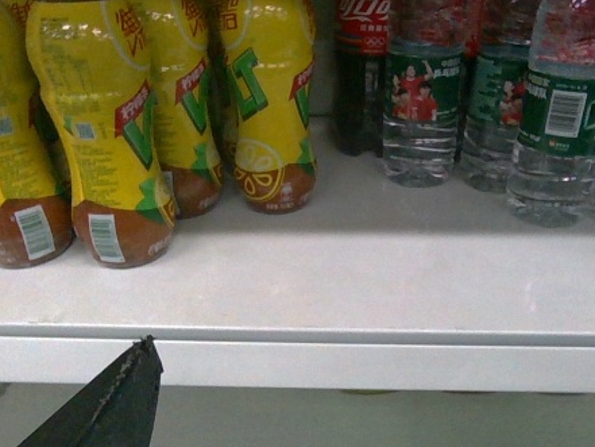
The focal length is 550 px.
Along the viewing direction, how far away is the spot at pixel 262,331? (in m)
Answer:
0.326
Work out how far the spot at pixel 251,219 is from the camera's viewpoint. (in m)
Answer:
0.445
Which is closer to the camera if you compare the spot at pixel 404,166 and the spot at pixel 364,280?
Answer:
spot at pixel 364,280
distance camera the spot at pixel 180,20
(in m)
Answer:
0.376
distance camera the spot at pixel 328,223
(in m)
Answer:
0.435
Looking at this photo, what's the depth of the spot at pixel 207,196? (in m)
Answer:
0.444
